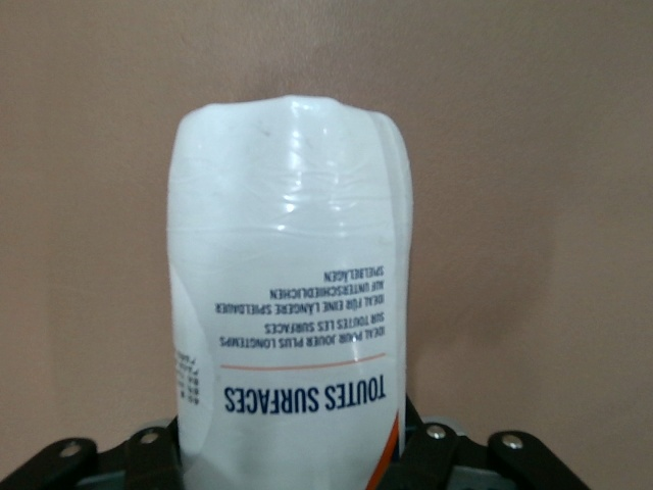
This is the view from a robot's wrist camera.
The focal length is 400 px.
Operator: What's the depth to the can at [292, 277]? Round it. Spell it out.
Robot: Nine centimetres
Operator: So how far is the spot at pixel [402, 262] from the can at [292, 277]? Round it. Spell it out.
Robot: Three centimetres
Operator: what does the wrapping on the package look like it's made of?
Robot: it looks like shiny plastic film.
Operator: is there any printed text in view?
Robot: yes, there is
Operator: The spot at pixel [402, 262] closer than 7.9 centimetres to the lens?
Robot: No
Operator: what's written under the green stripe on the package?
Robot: the thin stripe by the writing is orange, not green.
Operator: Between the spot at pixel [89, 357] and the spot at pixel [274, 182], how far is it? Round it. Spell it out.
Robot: Fifteen centimetres
